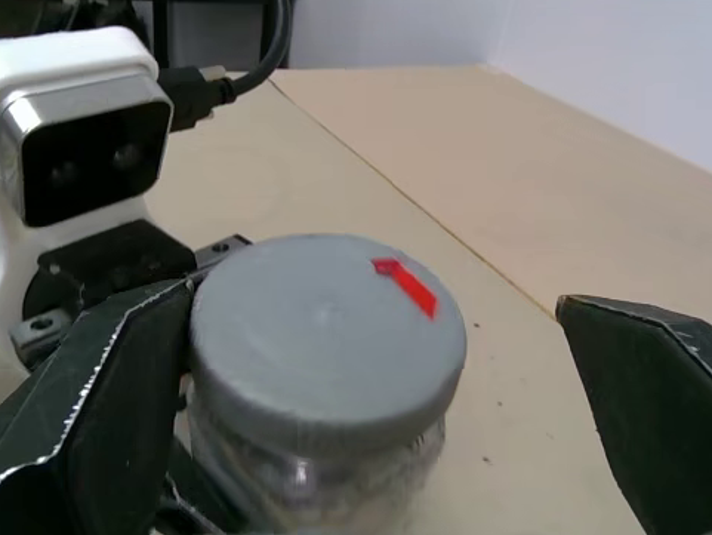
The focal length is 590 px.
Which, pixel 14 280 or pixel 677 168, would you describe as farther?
pixel 677 168

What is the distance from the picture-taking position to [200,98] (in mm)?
176

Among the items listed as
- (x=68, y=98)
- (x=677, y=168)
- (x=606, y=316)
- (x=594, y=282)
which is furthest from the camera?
(x=677, y=168)

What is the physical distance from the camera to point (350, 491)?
96 mm

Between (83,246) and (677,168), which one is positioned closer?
(83,246)

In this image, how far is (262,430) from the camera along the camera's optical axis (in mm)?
88

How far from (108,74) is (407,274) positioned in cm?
9.0

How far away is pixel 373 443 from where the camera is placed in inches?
3.52

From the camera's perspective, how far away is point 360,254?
11.6 cm

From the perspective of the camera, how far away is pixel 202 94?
0.18 m

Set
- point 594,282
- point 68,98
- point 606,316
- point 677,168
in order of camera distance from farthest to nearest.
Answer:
point 677,168 → point 594,282 → point 68,98 → point 606,316

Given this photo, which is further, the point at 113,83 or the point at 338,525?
the point at 113,83

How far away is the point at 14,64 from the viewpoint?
0.13 meters

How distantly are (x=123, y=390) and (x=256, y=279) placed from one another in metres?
0.04

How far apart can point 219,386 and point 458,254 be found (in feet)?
1.14

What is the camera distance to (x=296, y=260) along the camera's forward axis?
0.367ft

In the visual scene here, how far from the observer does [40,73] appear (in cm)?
13.1

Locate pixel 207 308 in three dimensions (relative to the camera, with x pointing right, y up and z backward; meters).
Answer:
(-0.025, -0.007, -0.099)

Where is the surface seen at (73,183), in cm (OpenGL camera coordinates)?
(-7.2, 2.2, -14.6)

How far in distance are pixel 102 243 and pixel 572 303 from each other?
13.1 centimetres

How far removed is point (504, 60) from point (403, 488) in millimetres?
860

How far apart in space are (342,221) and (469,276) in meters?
0.10

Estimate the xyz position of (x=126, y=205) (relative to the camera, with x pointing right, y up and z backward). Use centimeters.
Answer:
(-6.8, 1.9, -17.1)
